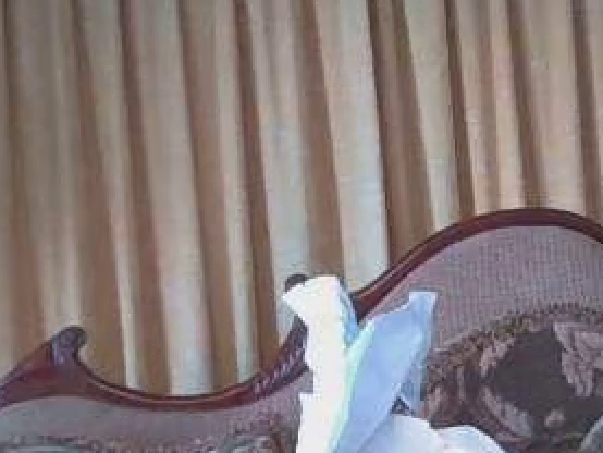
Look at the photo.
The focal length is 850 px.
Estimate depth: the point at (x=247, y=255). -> 2.54 m.
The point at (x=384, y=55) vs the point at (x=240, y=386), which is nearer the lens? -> The point at (x=240, y=386).
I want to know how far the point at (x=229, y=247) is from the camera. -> 2.54 m.
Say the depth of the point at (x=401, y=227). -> 2.52 m.
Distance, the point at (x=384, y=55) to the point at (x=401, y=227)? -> 0.51 m.
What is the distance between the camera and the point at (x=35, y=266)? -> 2.56 m.
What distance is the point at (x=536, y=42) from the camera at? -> 2.57 m.
